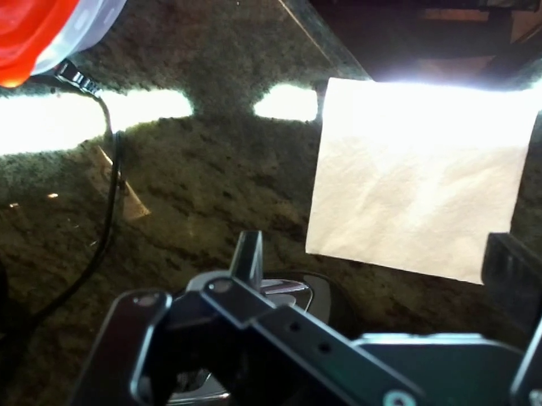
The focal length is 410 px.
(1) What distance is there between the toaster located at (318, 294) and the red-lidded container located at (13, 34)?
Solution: 281 mm
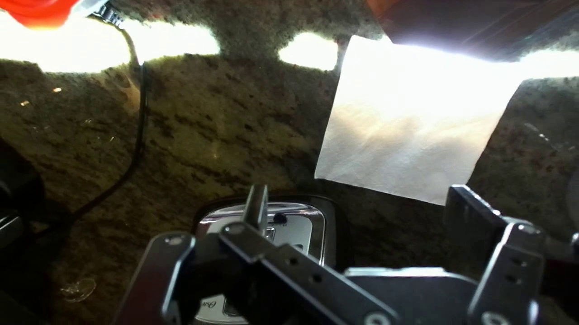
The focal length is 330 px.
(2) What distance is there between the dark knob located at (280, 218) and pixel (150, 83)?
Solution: 186 mm
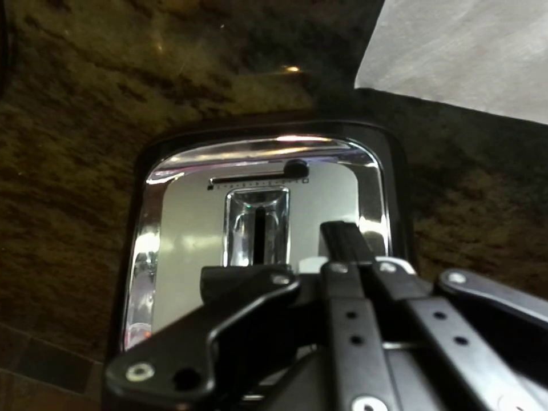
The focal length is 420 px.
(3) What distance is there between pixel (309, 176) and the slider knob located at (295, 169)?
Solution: 9 mm
